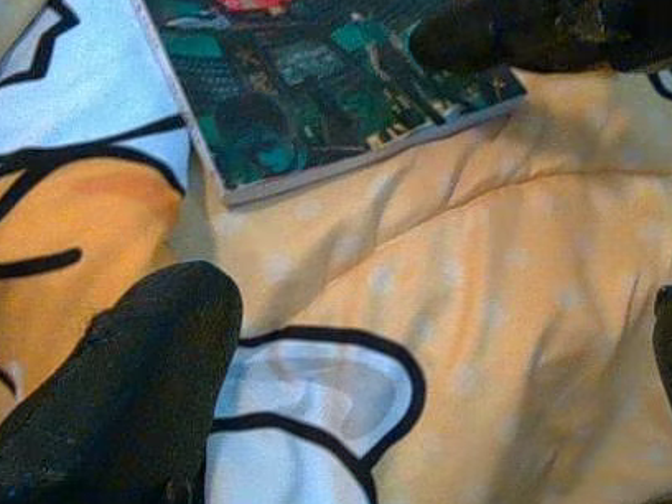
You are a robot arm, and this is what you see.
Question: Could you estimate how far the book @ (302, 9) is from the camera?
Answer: 30.7 centimetres

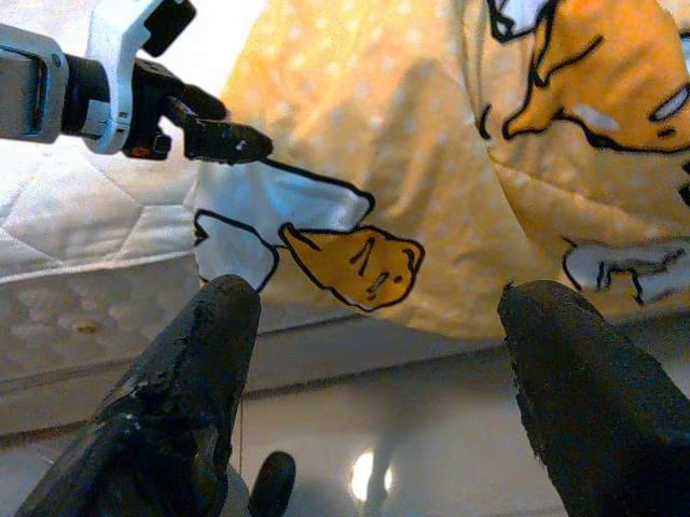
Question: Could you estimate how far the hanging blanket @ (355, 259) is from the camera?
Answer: 42.7 centimetres

